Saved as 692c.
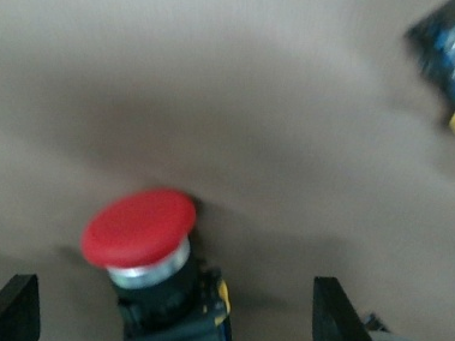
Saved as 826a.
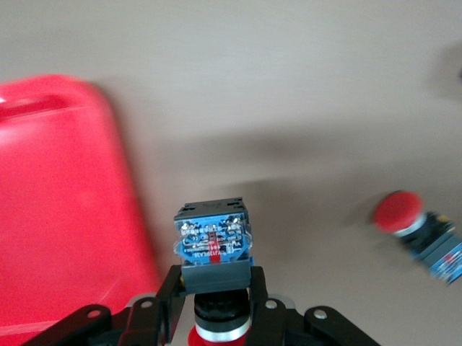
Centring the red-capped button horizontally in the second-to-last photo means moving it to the right.
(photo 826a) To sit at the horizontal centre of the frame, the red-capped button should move left.
